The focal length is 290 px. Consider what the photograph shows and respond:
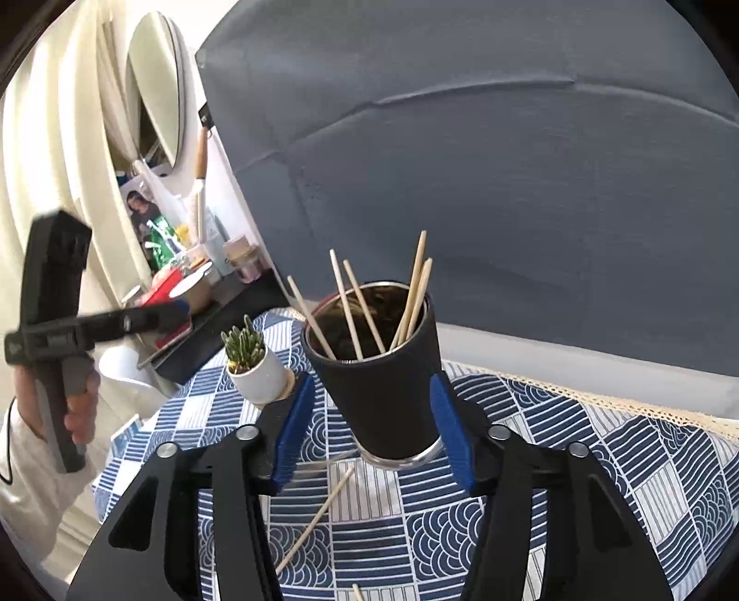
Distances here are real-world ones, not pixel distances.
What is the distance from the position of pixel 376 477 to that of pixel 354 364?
0.160 m

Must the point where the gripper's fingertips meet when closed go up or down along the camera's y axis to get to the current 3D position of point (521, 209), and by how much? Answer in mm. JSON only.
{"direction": "up", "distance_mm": 133}

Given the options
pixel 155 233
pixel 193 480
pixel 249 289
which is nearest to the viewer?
pixel 193 480

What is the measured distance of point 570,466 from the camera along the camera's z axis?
0.054m

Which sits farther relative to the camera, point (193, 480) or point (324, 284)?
point (324, 284)

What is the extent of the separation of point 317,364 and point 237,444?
12.7cm

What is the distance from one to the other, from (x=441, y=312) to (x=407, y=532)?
28.8cm

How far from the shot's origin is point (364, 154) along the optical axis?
0.997ft

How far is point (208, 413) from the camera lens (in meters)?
0.389

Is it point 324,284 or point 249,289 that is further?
point 249,289

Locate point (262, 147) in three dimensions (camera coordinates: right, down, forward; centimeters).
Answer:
(-17.5, -26.3, 39.2)

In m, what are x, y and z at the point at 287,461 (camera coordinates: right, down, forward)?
(-0.025, 0.047, 0.075)

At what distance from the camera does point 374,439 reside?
239mm

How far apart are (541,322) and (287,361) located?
38.0 cm

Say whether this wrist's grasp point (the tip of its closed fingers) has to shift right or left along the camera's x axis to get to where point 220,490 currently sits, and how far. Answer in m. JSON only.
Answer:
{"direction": "left", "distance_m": 0.038}

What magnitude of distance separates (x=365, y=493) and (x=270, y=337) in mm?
351

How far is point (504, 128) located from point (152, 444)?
65.7 centimetres

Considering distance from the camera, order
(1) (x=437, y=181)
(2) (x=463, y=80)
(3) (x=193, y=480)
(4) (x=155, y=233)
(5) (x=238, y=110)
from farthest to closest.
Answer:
(4) (x=155, y=233) > (5) (x=238, y=110) > (1) (x=437, y=181) > (2) (x=463, y=80) > (3) (x=193, y=480)

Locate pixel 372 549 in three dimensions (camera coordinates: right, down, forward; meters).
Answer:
(0.004, 0.222, 0.191)

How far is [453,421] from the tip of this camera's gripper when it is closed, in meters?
0.053

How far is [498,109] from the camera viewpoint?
18.9cm

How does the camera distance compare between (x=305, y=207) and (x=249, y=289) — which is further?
(x=249, y=289)

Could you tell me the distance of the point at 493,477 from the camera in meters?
0.058

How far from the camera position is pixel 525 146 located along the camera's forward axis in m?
0.197

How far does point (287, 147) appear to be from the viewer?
361mm

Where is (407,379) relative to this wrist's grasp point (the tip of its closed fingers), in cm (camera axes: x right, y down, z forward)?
(2.6, 1.4, 6.6)

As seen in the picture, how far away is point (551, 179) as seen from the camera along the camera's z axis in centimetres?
20.1
